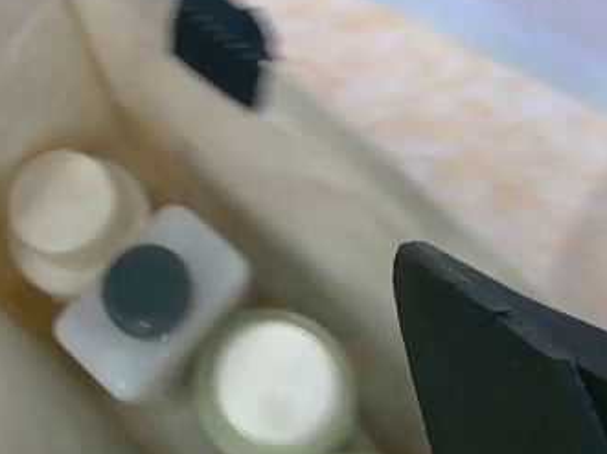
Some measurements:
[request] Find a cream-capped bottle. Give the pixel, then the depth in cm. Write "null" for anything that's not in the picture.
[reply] [68, 206], 29.4 cm
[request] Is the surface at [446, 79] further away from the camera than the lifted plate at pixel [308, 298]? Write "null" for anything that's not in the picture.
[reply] null
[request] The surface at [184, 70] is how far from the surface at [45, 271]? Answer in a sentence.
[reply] My estimate is 11.7 cm.
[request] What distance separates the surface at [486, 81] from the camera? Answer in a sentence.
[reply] The camera is 51.0 cm from the surface at [486, 81].
